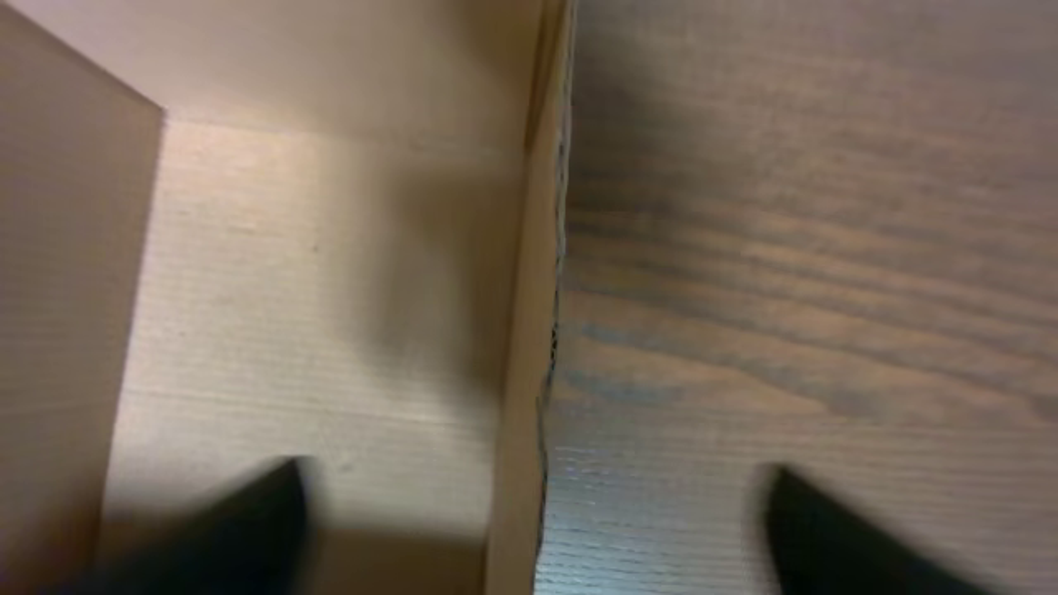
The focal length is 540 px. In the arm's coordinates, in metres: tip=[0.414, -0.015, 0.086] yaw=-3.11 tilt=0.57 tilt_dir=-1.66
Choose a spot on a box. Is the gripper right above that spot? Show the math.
Box: pixel (285, 159)
Going straight down, the gripper lands at: (509, 425)
Offset right in the picture ~ -0.082 m
Offset up in the picture ~ 0.093 m
Picture right, in the arm's axes = (cos(yaw), sin(yaw)) = (cos(-3.11), sin(-3.11)) = (-1.000, -0.032)
Picture up, in the arm's axes = (-sin(yaw), cos(yaw)) = (0.032, -1.000)
Move = offset right * picture right + offset up * picture up = -0.082 * (-1.000, -0.032) + 0.093 * (0.032, -1.000) = (0.085, -0.090) m
Goal = tip + move = (0.414, -0.015) + (0.085, -0.090) = (0.499, -0.105) m
Length of the move = sqrt(0.085**2 + (-0.090)**2) = 0.124 m
Lined up (within 0.02 m)? 0.124 >= 0.02, so no
